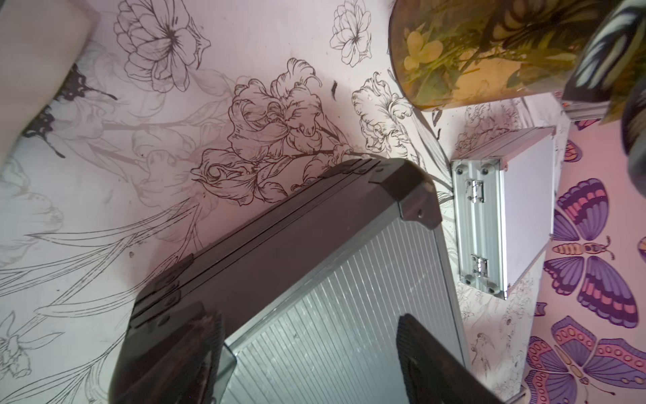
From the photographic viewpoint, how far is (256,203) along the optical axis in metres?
0.202

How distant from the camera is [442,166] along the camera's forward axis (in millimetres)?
337

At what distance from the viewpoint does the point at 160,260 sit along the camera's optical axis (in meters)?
0.171

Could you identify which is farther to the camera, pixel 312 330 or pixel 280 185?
pixel 280 185

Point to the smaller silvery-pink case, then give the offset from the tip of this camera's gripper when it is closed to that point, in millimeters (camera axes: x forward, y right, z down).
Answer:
(524, 209), offset (256, 328, -33)

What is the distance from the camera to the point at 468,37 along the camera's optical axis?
0.666 ft

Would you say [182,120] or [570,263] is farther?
[570,263]

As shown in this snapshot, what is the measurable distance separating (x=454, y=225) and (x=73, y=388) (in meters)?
0.455

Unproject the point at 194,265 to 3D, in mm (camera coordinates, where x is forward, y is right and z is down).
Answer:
(160, -83, 45)

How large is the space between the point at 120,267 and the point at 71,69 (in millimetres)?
122

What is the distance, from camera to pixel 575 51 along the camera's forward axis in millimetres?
159

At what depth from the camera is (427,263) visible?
0.560 feet

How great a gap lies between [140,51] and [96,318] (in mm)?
174

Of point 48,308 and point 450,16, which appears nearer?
point 48,308

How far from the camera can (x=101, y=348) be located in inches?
6.21

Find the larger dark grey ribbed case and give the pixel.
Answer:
[367, 266]

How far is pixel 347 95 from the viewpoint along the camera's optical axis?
9.45 inches

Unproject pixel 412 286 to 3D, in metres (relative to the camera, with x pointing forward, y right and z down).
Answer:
(0.165, 0.072, 0.060)

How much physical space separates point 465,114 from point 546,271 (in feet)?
1.936
